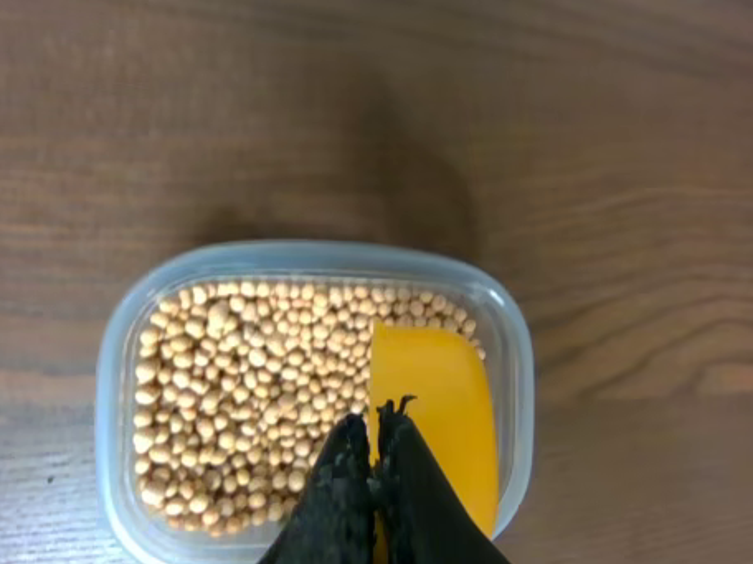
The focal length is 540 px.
Is my end effector aligned on the bowl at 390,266 inside 9mm? Answer yes or no.
Answer:
No
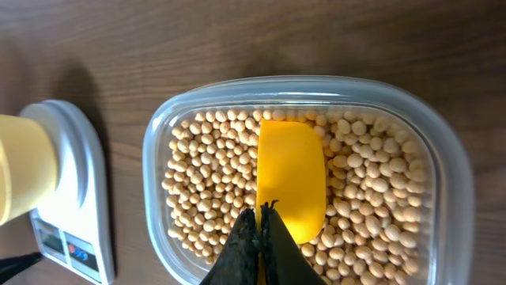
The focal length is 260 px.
Is my end effector aligned on the scoop at 290,167 inside 50mm? Answer yes or no.
Answer:
Yes
